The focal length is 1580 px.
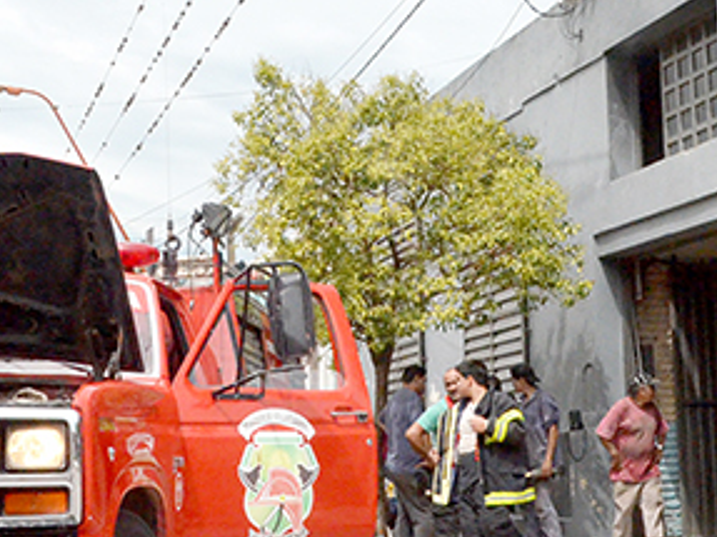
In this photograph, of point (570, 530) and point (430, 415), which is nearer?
point (430, 415)

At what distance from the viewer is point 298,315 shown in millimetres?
6868

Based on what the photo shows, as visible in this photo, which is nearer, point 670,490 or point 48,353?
point 48,353

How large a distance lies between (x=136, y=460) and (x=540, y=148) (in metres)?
10.6

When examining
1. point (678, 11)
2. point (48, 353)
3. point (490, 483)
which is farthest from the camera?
point (678, 11)

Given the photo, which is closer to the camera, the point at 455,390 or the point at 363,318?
the point at 455,390

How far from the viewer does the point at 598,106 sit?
48.7ft

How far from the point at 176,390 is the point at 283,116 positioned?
8301 millimetres

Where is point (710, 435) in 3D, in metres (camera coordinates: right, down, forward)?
(3.36, 1.59, 15.14)

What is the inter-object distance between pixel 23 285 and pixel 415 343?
47.5 ft

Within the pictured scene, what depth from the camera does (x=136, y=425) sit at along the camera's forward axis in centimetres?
632

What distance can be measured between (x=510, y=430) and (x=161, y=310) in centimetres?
341

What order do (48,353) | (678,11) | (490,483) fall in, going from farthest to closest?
(678,11), (490,483), (48,353)

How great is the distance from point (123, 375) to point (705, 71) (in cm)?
771

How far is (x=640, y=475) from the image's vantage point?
1397 centimetres

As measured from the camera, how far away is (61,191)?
6.41 m

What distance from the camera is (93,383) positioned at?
5.99 metres

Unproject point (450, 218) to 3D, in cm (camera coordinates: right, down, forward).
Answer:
(85, -46, 1444)

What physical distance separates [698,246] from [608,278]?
103 centimetres

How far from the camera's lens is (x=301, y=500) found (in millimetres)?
8081

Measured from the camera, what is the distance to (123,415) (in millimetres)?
6156

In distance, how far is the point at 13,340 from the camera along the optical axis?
7026 mm

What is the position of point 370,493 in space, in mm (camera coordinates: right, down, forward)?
(70, 1213, 8658)
